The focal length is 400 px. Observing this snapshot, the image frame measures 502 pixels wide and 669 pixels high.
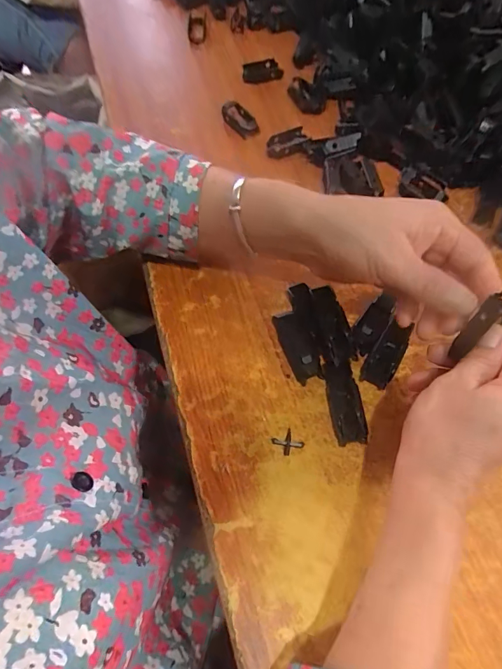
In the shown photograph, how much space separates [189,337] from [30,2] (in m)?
0.95

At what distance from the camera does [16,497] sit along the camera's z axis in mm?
198

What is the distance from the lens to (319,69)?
503 millimetres

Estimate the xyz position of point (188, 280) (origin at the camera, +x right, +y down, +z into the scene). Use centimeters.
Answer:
(-5.6, -4.7, 37.4)

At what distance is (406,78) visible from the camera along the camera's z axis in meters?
0.46

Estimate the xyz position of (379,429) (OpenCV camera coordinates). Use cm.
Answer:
(10.0, 7.5, 29.9)

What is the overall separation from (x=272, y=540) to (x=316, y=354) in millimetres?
141

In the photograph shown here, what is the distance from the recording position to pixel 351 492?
27.7 cm

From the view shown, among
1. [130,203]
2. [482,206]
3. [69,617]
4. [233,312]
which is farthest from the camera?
[482,206]

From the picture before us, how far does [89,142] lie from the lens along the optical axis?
315 mm

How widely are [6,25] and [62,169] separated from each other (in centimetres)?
89.0

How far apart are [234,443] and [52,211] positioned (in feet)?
0.72

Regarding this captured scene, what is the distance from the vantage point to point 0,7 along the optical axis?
908 millimetres

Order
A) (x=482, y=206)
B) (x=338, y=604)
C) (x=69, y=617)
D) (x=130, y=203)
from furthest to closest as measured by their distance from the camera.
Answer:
(x=482, y=206)
(x=130, y=203)
(x=338, y=604)
(x=69, y=617)

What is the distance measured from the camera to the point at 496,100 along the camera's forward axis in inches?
16.65

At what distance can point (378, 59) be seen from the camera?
47.4cm

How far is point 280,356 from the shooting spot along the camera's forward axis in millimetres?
332

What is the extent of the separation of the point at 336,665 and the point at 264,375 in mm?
194

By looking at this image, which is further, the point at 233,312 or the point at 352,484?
the point at 233,312

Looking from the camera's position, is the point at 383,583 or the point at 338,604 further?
the point at 338,604

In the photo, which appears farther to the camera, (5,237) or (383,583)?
(5,237)

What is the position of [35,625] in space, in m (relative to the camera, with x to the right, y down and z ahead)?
(-0.093, 0.127, 0.167)

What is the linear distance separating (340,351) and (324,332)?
0.066 ft
